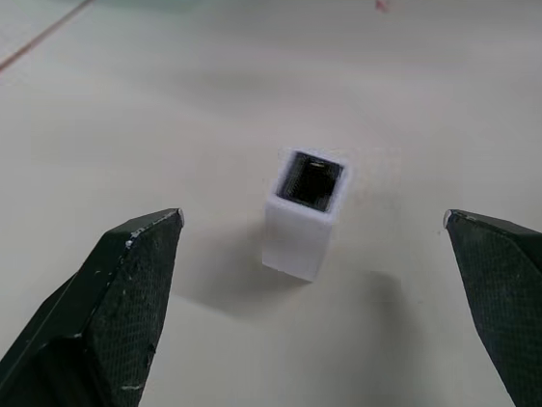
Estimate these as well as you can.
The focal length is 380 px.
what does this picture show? a small white rectangular block with a dark square opening on top stands on a pale surface between two black gripper fingers.
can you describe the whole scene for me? two black gripper fingers with textured inner faces reach in from the left and right edges. between them, a small white block with a black square opening in its top stands on a whitish surface. there's a reddish line at the top left and a small red mark near the top right.
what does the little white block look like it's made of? probably plastic
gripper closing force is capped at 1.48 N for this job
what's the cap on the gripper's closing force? 1.48 N
So is the white coupler seen at (304, 214) further from the camera than 10 centimetres, would you say? no
